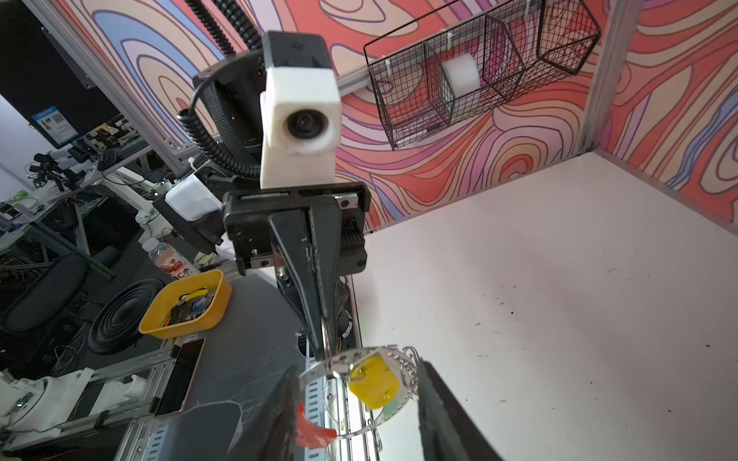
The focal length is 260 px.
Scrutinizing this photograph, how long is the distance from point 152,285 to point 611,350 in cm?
152.8

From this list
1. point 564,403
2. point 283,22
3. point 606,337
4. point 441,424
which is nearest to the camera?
point 441,424

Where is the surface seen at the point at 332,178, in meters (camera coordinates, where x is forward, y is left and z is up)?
(0.184, 0.015, 0.034)

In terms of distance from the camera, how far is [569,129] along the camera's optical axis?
2.358ft

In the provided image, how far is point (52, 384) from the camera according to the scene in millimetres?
663

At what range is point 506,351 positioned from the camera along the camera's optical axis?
459mm

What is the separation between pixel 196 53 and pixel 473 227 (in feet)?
2.329

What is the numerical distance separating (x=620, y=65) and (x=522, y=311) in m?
0.592

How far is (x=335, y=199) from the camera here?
17.3 cm

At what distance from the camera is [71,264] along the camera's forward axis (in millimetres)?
1180

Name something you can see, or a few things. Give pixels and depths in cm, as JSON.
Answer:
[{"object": "yellow tag", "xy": [373, 385], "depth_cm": 13.1}]

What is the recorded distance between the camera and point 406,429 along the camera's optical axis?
1.422 ft

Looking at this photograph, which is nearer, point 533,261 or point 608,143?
point 533,261

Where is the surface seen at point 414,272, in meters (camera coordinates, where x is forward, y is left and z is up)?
(0.631, -0.149, -0.097)

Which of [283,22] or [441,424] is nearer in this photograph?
[441,424]

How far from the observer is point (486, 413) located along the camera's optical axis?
413mm

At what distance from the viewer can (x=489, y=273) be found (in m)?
0.566

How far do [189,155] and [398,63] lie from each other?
51.0cm
